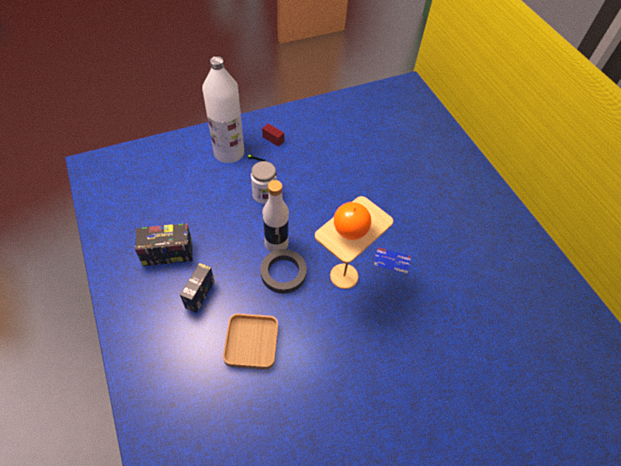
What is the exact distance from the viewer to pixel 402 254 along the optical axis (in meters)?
1.233

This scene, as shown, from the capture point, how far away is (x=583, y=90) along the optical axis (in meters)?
1.057

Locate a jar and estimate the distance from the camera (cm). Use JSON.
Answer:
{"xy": [261, 180], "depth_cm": 122.1}

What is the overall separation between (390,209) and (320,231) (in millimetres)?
374

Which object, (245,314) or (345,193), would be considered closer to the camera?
(245,314)

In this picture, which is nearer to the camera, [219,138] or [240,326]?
[240,326]

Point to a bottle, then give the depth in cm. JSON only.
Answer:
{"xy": [223, 113], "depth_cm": 122.5}

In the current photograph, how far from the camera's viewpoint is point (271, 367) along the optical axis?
1.055m

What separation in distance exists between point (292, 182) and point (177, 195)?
0.316 metres

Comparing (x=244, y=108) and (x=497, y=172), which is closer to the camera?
(x=497, y=172)

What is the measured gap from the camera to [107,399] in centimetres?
190.5

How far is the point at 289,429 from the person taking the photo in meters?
0.986

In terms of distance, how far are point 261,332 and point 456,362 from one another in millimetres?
442

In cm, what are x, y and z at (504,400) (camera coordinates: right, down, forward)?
(41.9, 36.1, 103.9)

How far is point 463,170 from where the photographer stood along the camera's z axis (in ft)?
4.607

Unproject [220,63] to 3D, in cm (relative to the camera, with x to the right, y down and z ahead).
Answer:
(-21.4, -40.2, 114.1)

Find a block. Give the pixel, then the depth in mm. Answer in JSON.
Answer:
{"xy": [273, 134], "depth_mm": 1396}

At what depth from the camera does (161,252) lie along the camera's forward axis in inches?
45.01

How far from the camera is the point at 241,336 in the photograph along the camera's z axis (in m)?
1.089

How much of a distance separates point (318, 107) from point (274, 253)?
1.874 feet
